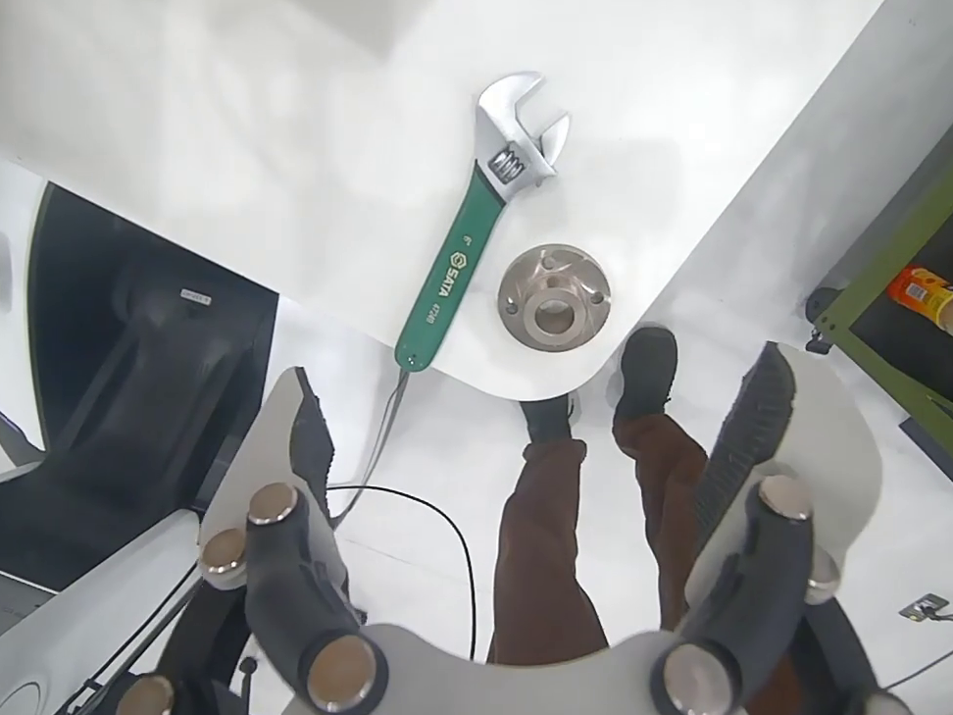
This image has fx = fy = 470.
The metal flange is approximately 55 mm in width.
Of the orange bottle and the green-handled wrench, the more remote from the camera is the orange bottle.
The Euclidean distance from the orange bottle at (939, 304) to the green-handled wrench at (468, 237) measures 755 mm.
